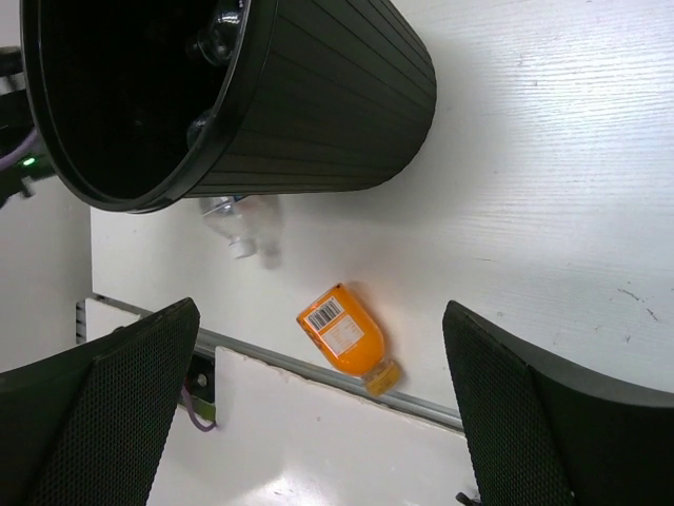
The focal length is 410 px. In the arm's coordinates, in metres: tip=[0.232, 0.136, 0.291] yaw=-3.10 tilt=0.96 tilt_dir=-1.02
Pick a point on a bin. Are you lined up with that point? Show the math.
Bin: at (321, 100)
Where the gripper would land if lowered vertically: (502, 257)
Gap right in the image ≈ -0.061 m
Gap up in the image ≈ 0.102 m
Image right, in the arm's axes = (cos(yaw), sin(yaw)) = (cos(-3.10), sin(-3.10)) = (-0.999, -0.042)
Image up, in the arm's axes = (-sin(yaw), cos(yaw)) = (0.042, -0.999)
Move = gap right × image right + gap up × image up = -0.061 × (-0.999, -0.042) + 0.102 × (0.042, -0.999) = (0.065, -0.099) m
Target = tip + move = (0.232, 0.136) + (0.065, -0.099) = (0.297, 0.037) m
Distance to move = √(0.065² + (-0.099)²) = 0.118 m
Lined up (within 0.02 m)? 0.118 ≥ 0.02, so no
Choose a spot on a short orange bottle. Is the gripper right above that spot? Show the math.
Short orange bottle: at (335, 322)
Where the gripper would land if lowered vertically: (502, 257)
Gap right in the image ≈ -0.143 m
Gap up in the image ≈ -0.068 m
Image right, in the arm's axes = (cos(yaw), sin(yaw)) = (cos(-3.10), sin(-3.10)) = (-0.999, -0.042)
Image up, in the arm's axes = (-sin(yaw), cos(yaw)) = (0.042, -0.999)
Move = gap right × image right + gap up × image up = -0.143 × (-0.999, -0.042) + (-0.068) × (0.042, -0.999) = (0.140, 0.074) m
Target = tip + move = (0.232, 0.136) + (0.140, 0.074) = (0.372, 0.210) m
Distance to move = √(0.140² + 0.074²) = 0.158 m
Lined up (within 0.02 m)? 0.158 ≥ 0.02, so no
